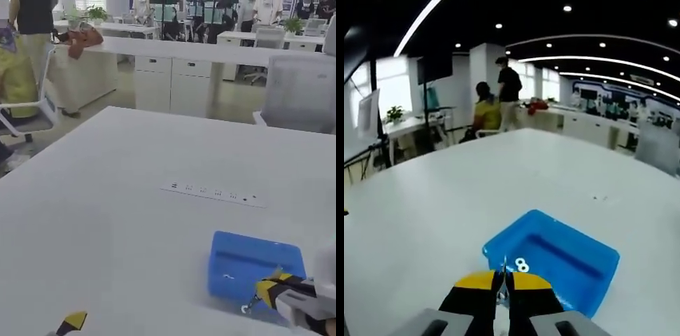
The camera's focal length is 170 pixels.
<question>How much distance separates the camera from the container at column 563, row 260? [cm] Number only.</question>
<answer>23.6</answer>
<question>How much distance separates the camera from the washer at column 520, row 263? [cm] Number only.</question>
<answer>23.5</answer>
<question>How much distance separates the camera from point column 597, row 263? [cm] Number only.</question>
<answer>20.8</answer>
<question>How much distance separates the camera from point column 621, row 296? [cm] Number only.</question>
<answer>16.1</answer>
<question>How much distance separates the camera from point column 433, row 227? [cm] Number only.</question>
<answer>30.1</answer>
